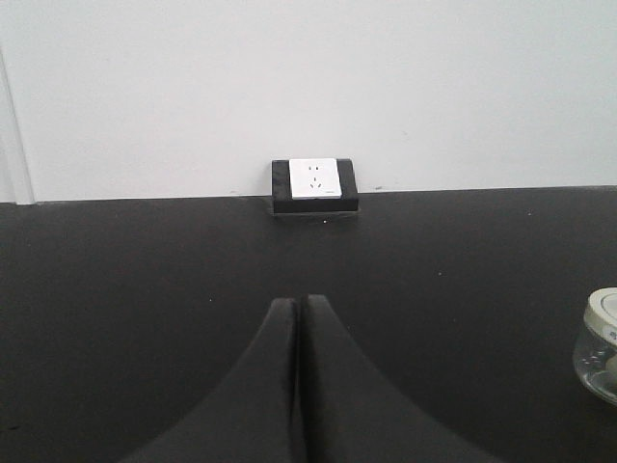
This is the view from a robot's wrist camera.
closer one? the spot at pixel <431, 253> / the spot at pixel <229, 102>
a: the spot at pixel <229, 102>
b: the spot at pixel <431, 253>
b
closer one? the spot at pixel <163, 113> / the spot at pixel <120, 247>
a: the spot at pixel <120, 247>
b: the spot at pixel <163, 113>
a
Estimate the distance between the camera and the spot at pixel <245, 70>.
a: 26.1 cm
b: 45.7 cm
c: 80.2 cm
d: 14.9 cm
c
